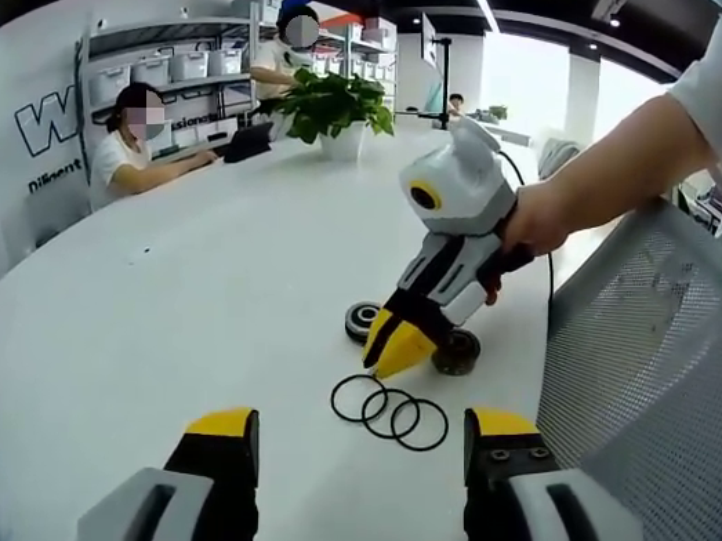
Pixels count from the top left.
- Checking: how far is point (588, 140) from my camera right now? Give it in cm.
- 353.3 cm, roughly.
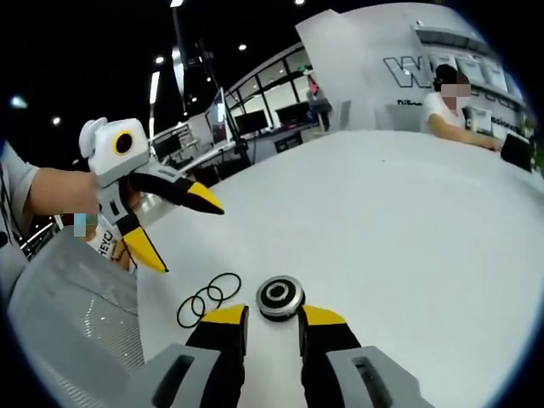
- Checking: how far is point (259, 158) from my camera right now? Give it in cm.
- 215.1 cm, roughly.
